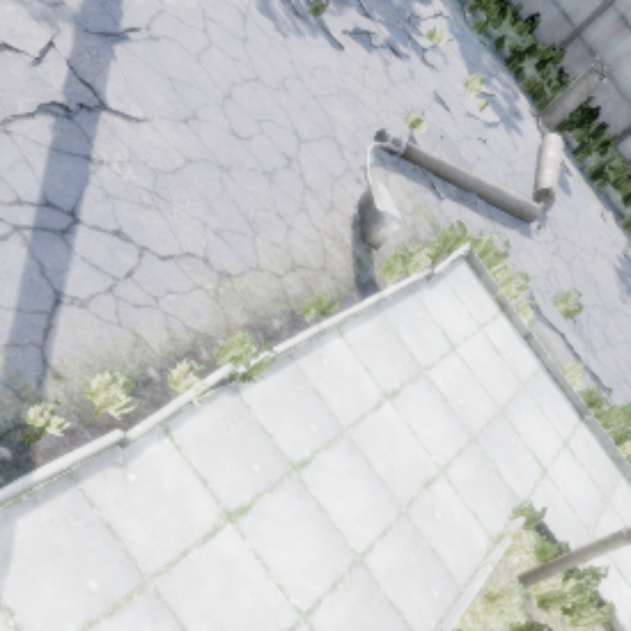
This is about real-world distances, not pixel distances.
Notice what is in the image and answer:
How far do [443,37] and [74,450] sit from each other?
13540mm

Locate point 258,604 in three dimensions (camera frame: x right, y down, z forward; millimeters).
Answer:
(-447, 2259, 5398)

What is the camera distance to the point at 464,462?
336 inches

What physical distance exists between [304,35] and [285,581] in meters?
9.13

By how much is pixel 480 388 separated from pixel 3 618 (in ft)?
23.1

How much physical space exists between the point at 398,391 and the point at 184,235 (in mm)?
2926

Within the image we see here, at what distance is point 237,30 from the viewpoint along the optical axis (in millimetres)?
10946

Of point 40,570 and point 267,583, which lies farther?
point 267,583

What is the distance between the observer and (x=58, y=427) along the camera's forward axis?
5.20 metres

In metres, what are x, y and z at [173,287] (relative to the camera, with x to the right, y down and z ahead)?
(-1.35, -0.21, 6.97)

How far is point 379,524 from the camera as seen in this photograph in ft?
22.7

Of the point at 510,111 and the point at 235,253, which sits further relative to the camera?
the point at 510,111

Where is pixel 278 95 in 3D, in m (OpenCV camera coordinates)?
(-0.55, -2.79, 10.68)

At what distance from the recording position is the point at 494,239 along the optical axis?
13.0m

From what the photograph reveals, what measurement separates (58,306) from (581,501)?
24.1ft

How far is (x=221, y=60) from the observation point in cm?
1015

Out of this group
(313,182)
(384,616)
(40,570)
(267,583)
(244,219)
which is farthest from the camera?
(313,182)

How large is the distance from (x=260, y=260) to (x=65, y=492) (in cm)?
388

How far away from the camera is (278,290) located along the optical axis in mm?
8073

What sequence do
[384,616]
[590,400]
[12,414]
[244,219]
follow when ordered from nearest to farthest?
1. [12,414]
2. [384,616]
3. [244,219]
4. [590,400]

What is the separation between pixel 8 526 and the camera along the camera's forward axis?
447cm

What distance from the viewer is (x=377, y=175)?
11.3 metres

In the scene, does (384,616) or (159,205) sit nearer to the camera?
(384,616)
